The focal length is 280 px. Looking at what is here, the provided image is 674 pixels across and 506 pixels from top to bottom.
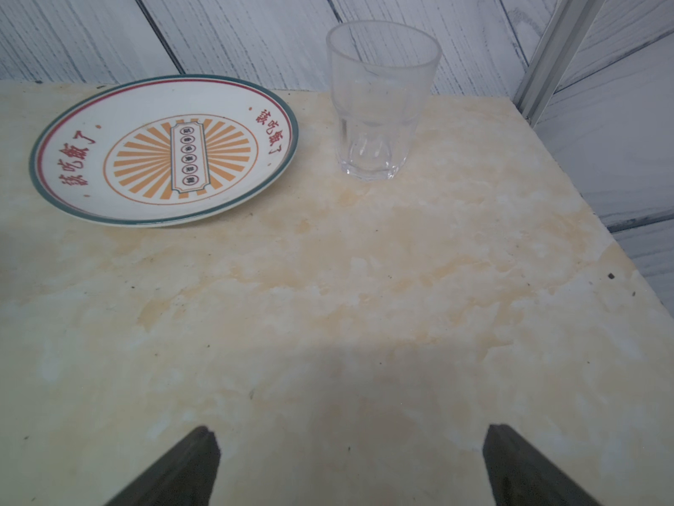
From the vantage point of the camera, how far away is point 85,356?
159mm

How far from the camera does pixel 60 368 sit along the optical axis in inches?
6.09

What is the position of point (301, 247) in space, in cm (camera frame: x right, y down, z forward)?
(-2.5, -0.3, 20.3)

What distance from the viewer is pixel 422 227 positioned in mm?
218

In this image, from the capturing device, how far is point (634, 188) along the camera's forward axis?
0.248 metres

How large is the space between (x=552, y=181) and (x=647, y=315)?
13.0cm

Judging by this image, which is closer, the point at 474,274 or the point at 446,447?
the point at 446,447

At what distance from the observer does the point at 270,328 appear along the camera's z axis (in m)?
0.169

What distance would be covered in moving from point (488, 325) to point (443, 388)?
0.167ft

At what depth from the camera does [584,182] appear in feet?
0.953

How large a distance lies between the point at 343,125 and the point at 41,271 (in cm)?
22.0

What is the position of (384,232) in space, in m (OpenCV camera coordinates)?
(0.037, -0.014, 0.213)

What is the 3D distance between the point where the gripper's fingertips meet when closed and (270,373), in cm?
7.4

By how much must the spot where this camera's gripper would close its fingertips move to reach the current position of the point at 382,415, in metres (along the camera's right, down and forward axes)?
(0.017, 0.025, 0.050)

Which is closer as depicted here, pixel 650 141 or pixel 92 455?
pixel 92 455

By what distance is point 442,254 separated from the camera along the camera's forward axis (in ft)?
0.668

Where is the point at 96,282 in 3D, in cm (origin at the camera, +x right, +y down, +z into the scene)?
(-14.8, 1.7, 18.5)

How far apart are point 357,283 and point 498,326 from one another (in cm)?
9.3

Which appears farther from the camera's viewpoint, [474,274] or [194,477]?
[474,274]

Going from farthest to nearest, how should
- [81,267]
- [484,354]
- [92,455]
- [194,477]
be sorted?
[81,267] → [484,354] → [92,455] → [194,477]

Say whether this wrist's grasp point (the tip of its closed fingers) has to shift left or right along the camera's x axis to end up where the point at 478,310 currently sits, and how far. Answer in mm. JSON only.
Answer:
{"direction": "right", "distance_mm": 87}

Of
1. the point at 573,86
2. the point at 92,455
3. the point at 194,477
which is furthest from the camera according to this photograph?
the point at 573,86

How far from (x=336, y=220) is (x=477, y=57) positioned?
0.289 m

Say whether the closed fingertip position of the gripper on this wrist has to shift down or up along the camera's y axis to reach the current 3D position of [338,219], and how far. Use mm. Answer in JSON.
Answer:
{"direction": "up", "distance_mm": 77}

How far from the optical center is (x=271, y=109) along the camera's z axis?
278 mm

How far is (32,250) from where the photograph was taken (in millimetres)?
199

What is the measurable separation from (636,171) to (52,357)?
45.7 centimetres
